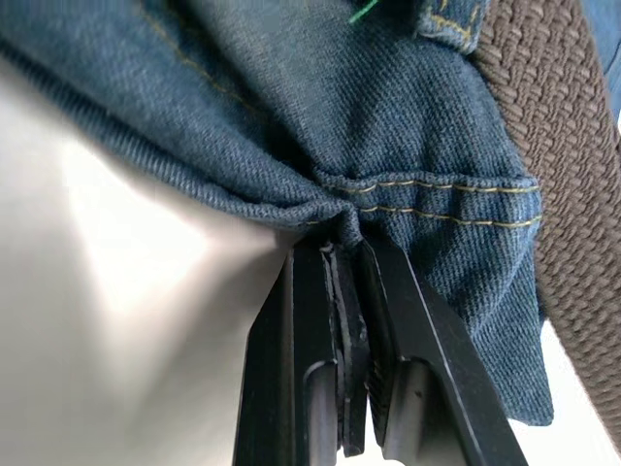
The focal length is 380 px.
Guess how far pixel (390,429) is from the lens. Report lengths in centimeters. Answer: 6 centimeters
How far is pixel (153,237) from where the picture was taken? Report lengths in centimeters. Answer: 8 centimeters
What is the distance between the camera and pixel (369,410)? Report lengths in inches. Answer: 3 inches
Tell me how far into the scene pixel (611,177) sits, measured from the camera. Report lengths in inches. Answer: 4 inches
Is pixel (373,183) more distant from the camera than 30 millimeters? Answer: Yes
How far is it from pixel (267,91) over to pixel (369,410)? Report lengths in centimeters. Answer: 6 centimeters
